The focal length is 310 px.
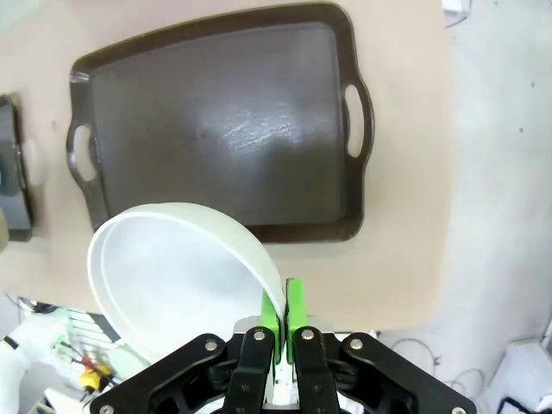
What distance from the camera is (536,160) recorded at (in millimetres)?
1137

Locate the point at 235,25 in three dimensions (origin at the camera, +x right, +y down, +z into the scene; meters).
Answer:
(-0.050, -0.225, 0.328)

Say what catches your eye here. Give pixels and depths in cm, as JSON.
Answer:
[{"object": "bowl", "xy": [172, 276], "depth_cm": 16.6}]

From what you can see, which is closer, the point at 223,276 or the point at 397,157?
the point at 223,276

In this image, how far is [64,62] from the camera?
1.231 ft

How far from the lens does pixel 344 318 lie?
0.45 meters

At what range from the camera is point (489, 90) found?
3.573ft

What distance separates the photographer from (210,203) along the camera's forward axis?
0.41 m

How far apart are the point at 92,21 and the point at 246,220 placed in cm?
38.6

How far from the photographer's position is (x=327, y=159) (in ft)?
1.23

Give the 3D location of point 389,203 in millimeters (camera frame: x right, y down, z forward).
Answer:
(144, -13, 388)

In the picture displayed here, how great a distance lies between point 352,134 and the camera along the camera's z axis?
35.6cm

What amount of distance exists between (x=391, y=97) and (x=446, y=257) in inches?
9.22

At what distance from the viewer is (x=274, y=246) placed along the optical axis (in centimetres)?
42.4

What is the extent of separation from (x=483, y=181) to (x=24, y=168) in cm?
160.6

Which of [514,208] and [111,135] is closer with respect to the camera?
[111,135]

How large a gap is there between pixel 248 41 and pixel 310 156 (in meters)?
0.16

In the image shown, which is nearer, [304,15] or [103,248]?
[103,248]
